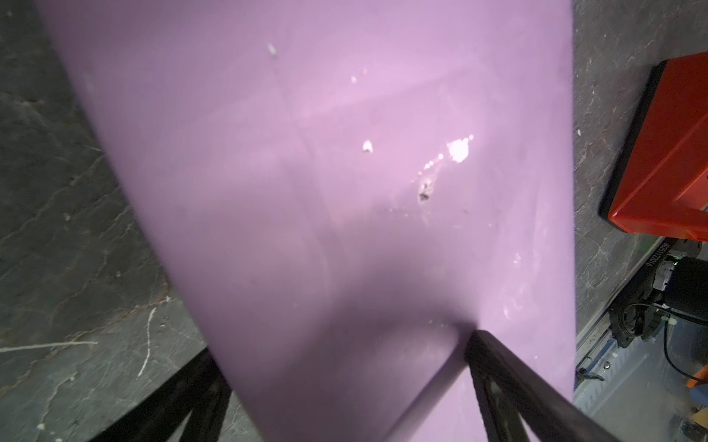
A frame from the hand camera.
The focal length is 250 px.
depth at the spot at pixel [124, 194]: 10.4 centimetres.
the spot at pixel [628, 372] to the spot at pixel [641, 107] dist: 33.7 centimetres.
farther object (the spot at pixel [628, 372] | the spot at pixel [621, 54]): The spot at pixel [628, 372].
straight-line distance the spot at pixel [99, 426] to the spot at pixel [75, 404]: 1.5 centimetres.
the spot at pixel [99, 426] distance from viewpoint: 11.4 centimetres.
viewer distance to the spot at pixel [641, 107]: 24.3 centimetres.
